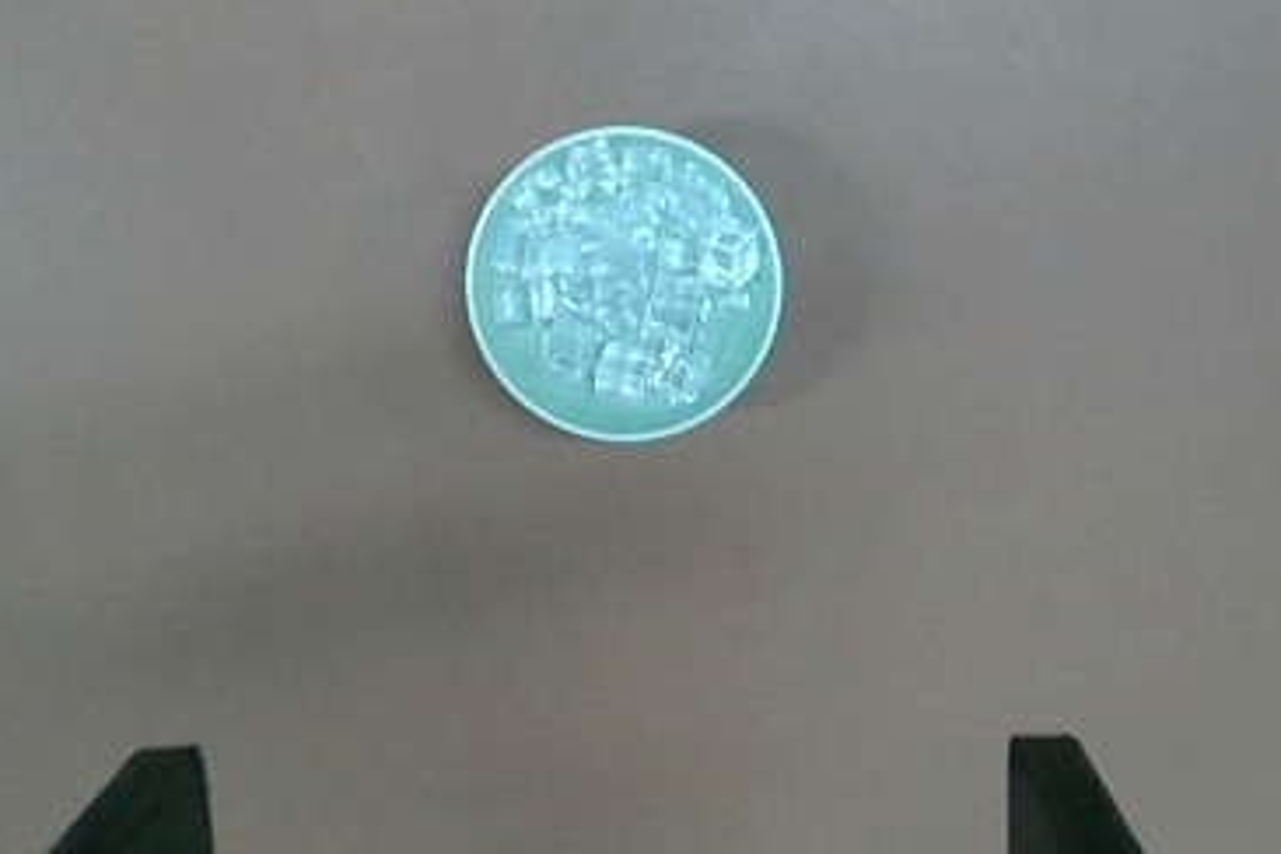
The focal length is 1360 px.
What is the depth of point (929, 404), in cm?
63.2
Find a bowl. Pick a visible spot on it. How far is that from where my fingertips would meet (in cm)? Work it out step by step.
Where the fingertips would meet: pixel (611, 764), depth ~ 16.4 cm
Bowl: pixel (628, 285), depth ~ 59.6 cm
Ahead = object depth - fingertip depth = 59.6 - 16.4 = 43.2 cm
Right of the fingertips ~ -2.1 cm
Down from the fingertips ~ -5.4 cm
Total distance = sqrt(ahead**2 + right**2 + down**2) = sqrt(43.2**2 + (-2.1)**2 + (-5.4)**2) = 43.6 cm
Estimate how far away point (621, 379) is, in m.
0.601
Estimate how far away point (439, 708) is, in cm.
65.5
